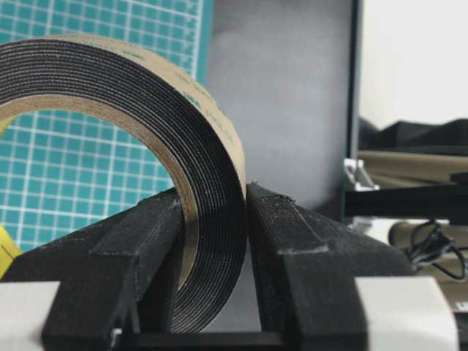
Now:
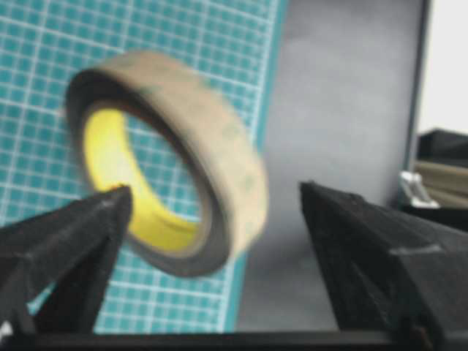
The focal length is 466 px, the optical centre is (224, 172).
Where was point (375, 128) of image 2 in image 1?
[314, 117]
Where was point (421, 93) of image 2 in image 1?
[358, 80]
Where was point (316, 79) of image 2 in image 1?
[249, 72]
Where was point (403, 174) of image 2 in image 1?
[346, 162]
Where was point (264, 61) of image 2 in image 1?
[195, 56]
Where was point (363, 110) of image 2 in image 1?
[300, 101]
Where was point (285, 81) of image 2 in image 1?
[218, 76]
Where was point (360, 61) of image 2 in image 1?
[293, 52]
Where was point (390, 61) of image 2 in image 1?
[323, 50]
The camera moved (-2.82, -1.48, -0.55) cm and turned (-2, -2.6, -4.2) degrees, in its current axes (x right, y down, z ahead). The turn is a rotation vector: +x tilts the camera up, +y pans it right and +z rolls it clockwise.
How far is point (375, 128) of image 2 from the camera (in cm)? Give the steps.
Same point in image 1: (314, 117)
Lens distortion: small
With the camera's turn undone = (314, 117) rotated by (2, 2.6, 4.2) degrees = (341, 107)
Shift in x = 341 - 375 = -34 px
Pixels from centre = 341 - 224 = 117 px
Depth = (focal length * move right - pixels from centre * move ahead) / shift = (466 * (-2.82) - 117 * (-0.55)) / (-34) = (-1314.12 - (-64.35)) / (-34) = -1249.77 / (-34) = 36.8 cm
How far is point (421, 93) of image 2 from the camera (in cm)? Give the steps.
Same point in image 1: (358, 80)
Lens distortion: small
With the camera's turn undone = (358, 80) rotated by (2, 2.6, 4.2) degrees = (389, 73)
Shift in x = 389 - 421 = -32 px
Pixels from centre = 389 - 224 = 165 px
Depth = (focal length * move right - pixels from centre * move ahead) / shift = (466 * (-2.82) - 165 * (-0.55)) / (-32) = (-1314.12 - (-90.75)) / (-32) = -1223.37 / (-32) = 38.2 cm
